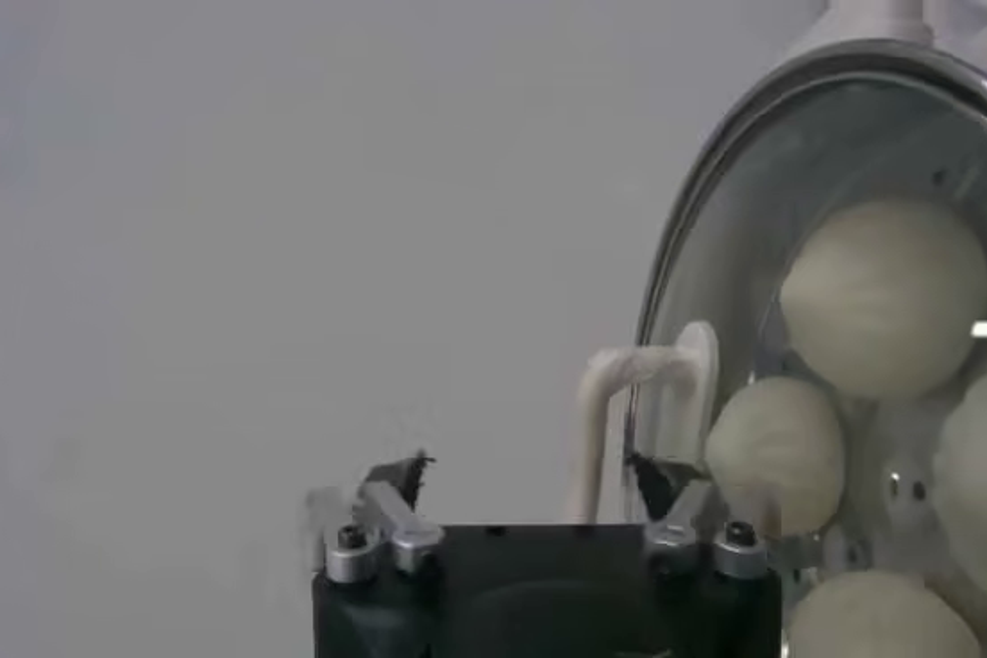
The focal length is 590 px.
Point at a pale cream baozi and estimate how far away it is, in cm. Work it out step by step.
Position in the image: (775, 451)
Edges: (726, 404), (840, 494)
Size in the image = √((840 - 726)² + (494 - 404)²) = 145 px
Physical size ≈ 6.3 cm
Distance from the camera = focal length × physical size / size in the image = 590 × 6.3 / 145 = 25.6 cm
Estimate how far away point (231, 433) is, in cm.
49.0
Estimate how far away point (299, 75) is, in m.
0.494
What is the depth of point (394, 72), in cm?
50.2
